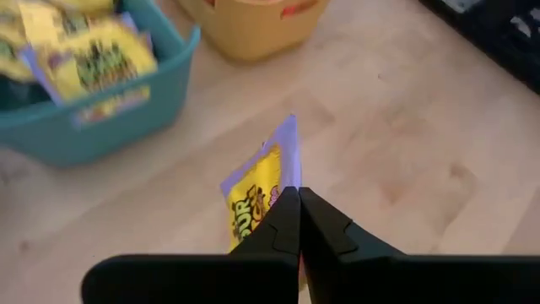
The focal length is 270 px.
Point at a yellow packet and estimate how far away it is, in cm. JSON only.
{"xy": [102, 58], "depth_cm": 19.7}
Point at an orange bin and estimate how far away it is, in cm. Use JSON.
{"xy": [251, 28], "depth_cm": 23.2}
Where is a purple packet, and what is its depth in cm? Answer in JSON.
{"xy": [254, 185], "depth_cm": 14.9}
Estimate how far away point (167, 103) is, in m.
0.19
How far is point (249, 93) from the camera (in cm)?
26.1
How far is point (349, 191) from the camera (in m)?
0.24
